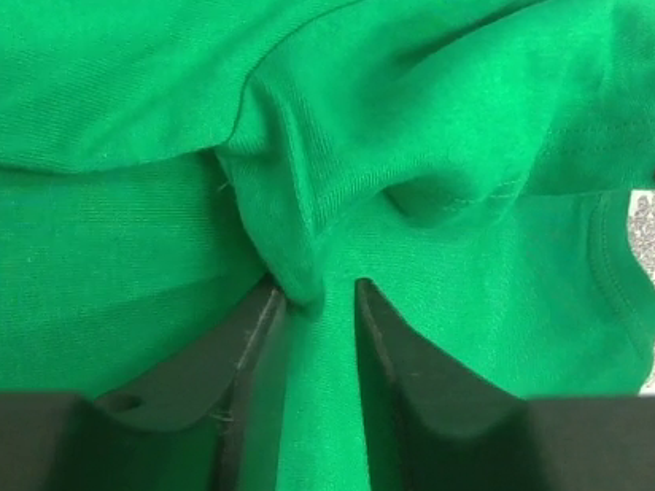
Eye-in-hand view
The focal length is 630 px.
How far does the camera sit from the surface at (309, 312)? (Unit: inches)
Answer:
6.3
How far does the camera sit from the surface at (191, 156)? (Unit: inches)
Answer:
5.4
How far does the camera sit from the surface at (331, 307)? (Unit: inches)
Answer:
6.7
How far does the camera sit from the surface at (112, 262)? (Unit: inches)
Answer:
5.1
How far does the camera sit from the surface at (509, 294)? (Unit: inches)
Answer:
8.8
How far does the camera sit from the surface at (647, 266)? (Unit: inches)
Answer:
11.7
